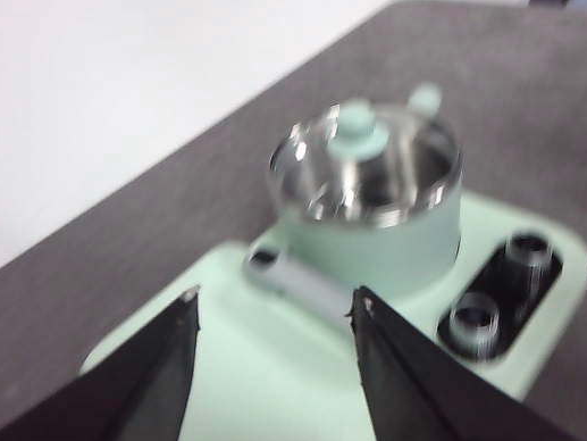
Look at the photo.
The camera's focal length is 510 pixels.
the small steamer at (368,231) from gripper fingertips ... 0.257 meters
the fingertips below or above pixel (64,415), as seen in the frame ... above
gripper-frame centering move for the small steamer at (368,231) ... right: 0.066 meters and down: 0.093 meters
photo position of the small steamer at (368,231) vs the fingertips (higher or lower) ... higher
